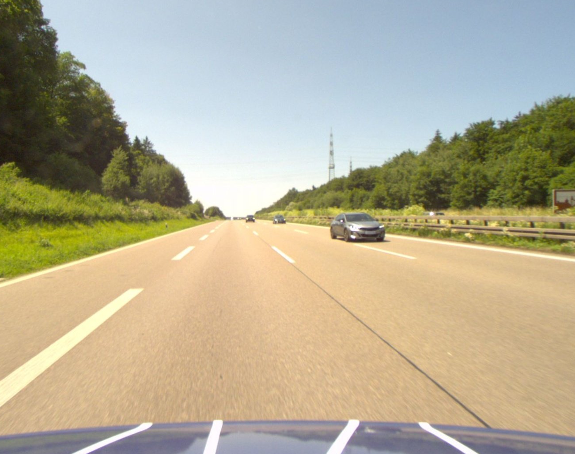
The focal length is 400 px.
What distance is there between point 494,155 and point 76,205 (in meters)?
79.6

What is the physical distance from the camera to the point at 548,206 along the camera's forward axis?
2049 inches

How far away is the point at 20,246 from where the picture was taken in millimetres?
16586

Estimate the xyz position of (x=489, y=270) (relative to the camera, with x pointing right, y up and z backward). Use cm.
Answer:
(503, -112, -1156)

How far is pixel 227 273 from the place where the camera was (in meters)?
11.2

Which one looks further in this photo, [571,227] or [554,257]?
[571,227]

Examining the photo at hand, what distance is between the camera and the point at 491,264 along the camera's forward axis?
12.7m

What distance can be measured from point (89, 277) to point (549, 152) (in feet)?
207

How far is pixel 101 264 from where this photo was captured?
13611mm

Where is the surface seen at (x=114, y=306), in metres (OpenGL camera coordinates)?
(-3.30, -1.50, -7.10)

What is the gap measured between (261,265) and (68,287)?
19.0 feet

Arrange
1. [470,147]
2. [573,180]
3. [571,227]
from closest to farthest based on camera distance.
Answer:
[571,227] < [573,180] < [470,147]

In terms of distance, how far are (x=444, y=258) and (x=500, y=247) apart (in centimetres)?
387

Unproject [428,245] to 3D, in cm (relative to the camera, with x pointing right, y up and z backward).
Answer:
(580, -81, -1882)

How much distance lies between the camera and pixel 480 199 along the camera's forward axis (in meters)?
70.9

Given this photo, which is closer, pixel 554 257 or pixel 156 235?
pixel 554 257

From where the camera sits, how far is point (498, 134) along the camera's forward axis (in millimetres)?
88169

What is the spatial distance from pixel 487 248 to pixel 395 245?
348 cm

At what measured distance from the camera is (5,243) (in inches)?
632

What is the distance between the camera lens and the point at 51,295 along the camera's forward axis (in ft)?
26.4

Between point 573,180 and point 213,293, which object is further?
point 573,180

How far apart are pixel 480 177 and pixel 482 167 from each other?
1794mm

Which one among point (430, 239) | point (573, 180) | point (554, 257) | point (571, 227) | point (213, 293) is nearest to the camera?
point (213, 293)
